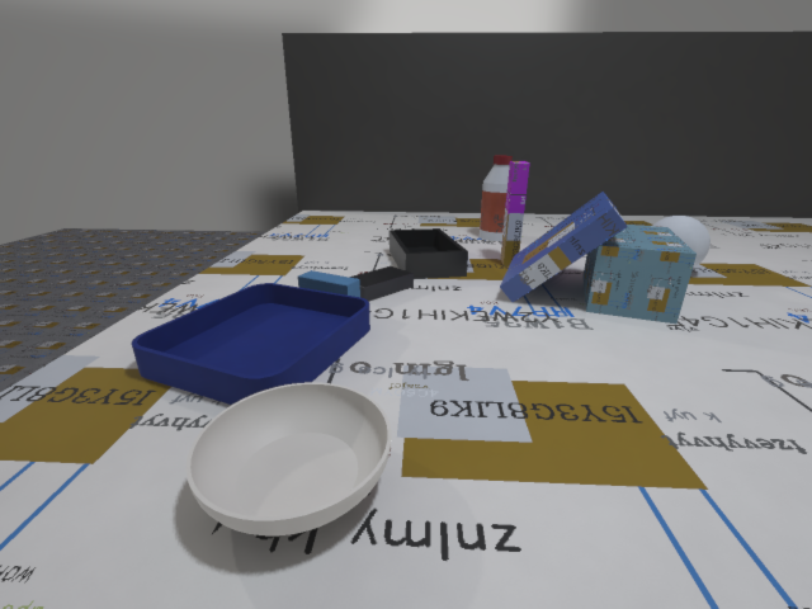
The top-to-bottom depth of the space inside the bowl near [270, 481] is 2 cm.
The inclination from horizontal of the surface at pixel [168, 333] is 89°.
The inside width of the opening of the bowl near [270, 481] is 9 cm.
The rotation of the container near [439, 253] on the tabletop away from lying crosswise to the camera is 79°.
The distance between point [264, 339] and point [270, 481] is 17 cm.
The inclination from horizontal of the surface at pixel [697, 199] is 90°.
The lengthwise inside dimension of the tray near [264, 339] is 14 cm.
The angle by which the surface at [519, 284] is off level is 90°.
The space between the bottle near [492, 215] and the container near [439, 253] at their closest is 11 cm.
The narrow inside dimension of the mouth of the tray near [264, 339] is 13 cm.
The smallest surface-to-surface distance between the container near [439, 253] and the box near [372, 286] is 1 cm.
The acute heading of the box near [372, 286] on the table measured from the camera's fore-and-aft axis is 46°.
